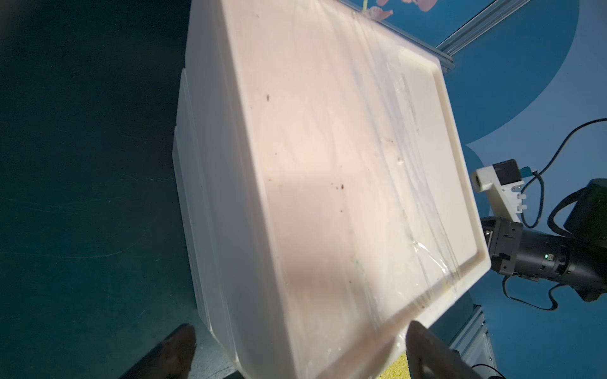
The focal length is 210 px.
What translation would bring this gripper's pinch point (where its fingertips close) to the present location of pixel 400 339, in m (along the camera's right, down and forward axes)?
(0.048, 0.010, 0.007)

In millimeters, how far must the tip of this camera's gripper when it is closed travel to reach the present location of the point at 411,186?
97

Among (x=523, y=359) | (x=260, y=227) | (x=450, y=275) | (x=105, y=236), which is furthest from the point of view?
(x=523, y=359)

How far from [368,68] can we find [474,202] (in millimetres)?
135

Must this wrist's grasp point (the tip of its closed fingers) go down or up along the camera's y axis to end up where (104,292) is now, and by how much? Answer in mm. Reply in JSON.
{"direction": "down", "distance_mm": 32}

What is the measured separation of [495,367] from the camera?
0.621m

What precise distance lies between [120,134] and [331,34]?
25.3cm

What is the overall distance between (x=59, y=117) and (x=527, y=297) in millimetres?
945

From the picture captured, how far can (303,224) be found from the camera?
84 mm

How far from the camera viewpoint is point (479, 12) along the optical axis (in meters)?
0.508

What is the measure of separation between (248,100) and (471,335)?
78.5 centimetres

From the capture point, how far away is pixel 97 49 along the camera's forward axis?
9.51 inches

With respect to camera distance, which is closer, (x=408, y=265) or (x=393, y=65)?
(x=408, y=265)

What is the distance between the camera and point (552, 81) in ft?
1.513

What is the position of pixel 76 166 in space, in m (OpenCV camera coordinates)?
(-0.227, -0.036, 0.215)

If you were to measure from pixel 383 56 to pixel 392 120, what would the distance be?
4.2 centimetres

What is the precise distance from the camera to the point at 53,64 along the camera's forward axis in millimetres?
219

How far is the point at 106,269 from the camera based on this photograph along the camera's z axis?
21.4cm

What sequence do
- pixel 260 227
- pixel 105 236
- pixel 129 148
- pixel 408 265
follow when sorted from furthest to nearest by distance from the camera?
pixel 129 148
pixel 105 236
pixel 408 265
pixel 260 227

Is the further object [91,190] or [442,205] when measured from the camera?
[91,190]

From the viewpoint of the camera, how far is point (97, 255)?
0.212m

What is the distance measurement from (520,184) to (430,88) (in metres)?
0.228

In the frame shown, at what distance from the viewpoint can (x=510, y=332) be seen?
584 millimetres

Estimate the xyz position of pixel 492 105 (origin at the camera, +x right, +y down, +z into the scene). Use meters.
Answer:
(0.490, -0.234, 0.539)

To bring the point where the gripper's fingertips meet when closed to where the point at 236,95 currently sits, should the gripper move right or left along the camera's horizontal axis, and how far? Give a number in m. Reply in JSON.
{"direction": "left", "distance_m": 0.024}

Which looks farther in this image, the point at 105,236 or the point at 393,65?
the point at 105,236

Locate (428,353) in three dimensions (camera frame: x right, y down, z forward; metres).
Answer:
(0.046, 0.050, 0.075)
